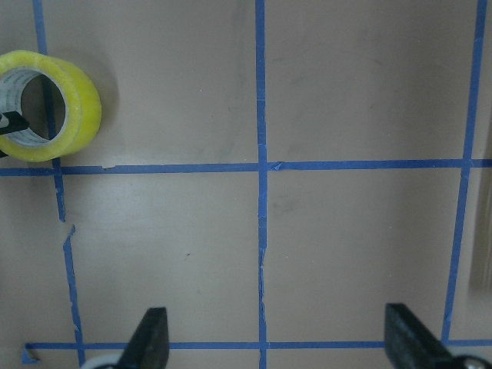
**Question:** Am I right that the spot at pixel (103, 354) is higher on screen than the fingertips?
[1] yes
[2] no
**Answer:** [2]

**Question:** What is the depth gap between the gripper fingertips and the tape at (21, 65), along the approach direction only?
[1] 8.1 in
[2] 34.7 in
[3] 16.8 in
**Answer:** [1]

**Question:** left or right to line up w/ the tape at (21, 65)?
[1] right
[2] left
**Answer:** [2]

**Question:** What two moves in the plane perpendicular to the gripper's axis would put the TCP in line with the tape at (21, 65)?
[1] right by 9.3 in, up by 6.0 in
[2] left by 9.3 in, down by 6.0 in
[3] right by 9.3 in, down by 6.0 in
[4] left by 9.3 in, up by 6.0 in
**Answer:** [4]

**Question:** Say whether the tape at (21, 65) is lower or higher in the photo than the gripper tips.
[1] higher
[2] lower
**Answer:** [1]

